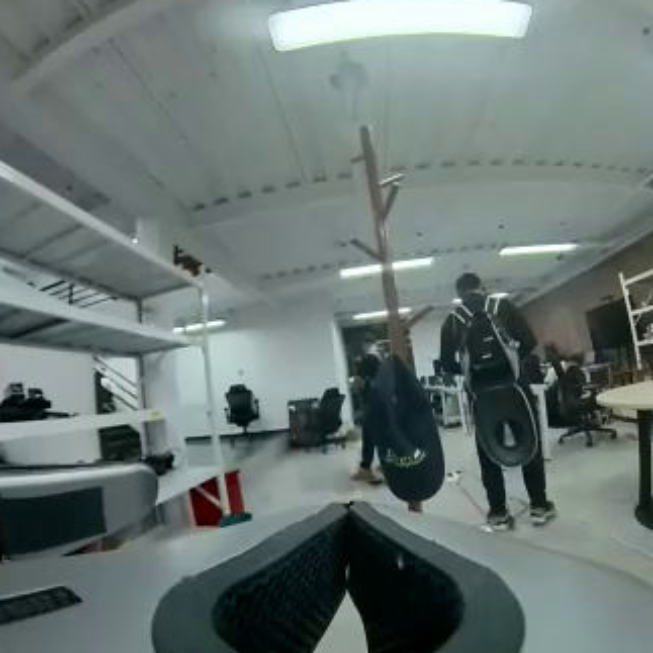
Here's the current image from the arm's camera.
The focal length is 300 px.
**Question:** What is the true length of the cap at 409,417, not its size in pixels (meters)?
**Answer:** 0.28 meters

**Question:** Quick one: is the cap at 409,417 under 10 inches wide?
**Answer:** yes

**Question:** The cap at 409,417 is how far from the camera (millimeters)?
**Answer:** 548 millimeters

